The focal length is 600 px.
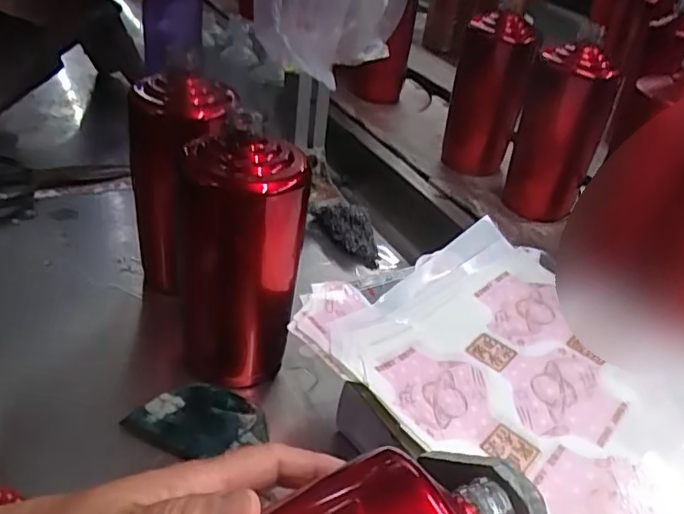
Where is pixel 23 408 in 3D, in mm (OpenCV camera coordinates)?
(-324, 154, 609)

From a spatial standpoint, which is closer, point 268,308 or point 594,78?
point 268,308

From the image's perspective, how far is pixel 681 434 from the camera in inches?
15.06

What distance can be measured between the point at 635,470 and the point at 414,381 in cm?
14.1

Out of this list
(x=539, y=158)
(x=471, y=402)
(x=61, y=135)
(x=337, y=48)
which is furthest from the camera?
(x=61, y=135)

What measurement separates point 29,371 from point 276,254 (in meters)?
0.33

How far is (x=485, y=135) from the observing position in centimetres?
73.8

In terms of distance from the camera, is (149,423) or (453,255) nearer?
(149,423)

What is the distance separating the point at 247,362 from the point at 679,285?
497 mm

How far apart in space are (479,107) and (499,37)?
8.1 cm

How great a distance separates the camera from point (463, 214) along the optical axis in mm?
673

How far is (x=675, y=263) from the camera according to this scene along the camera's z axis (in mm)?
651

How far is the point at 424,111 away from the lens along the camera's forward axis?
3.121ft

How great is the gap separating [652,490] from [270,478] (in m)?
0.23

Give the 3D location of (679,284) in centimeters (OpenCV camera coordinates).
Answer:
(37.2, 3.0, 66.1)

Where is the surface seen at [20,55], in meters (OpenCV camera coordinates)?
(-0.447, -0.280, 0.833)

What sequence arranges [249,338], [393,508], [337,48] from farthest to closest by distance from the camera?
[337,48], [249,338], [393,508]

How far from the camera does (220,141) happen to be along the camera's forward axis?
0.38 meters

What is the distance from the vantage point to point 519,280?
1.657ft

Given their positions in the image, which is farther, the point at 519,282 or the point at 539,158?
the point at 539,158

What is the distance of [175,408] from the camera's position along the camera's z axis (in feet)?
1.34

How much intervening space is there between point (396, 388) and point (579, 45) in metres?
0.43

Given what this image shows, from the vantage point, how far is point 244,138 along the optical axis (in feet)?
1.19
